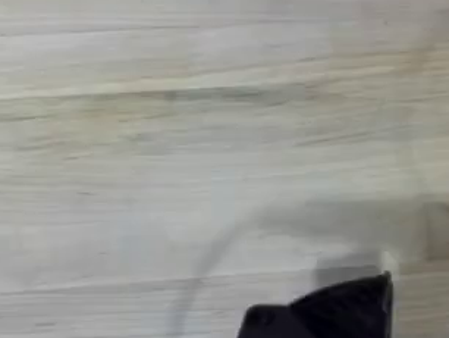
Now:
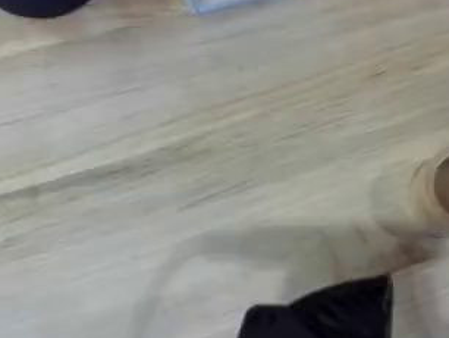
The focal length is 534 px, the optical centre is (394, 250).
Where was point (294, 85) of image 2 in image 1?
[433, 52]
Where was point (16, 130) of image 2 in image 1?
[171, 35]
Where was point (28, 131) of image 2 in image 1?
[181, 39]
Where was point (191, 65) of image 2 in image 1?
[341, 10]
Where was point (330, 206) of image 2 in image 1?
[438, 177]
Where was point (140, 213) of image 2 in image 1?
[261, 140]
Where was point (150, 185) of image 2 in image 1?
[276, 116]
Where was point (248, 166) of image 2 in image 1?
[370, 120]
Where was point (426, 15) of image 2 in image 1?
out of view
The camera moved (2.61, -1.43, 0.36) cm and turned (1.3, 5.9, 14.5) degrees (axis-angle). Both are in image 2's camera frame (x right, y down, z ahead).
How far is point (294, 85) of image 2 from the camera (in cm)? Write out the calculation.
Match in image 1: (433, 52)
Lens distortion: small
With the camera's turn undone = (433, 52) rotated by (-1.3, -5.9, -14.5) degrees = (329, 69)
Parallax in x = 329 - 294 = 35 px
Pixels from centre = 329 - 394 = -65 px
Depth = (focal length * move right - pixels from centre * move ahead) / parallax = (534 * 2.61 - (-65) * 0.36) / 35 = (1393.74 - (-23.4)) / 35 = 1417.14 / 35 = 40.5 cm
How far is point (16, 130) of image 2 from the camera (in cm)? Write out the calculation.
Match in image 1: (171, 35)
Lens distortion: small
With the camera's turn undone = (171, 35) rotated by (-1.3, -5.9, -14.5) degrees = (57, 110)
Parallax in x = 57 - 16 = 41 px
Pixels from centre = 57 - 394 = -337 px
Depth = (focal length * move right - pixels from centre * move ahead) / parallax = (534 * 2.61 - (-337) * 0.36) / 41 = (1393.74 - (-121.32)) / 41 = 1515.06 / 41 = 37.0 cm
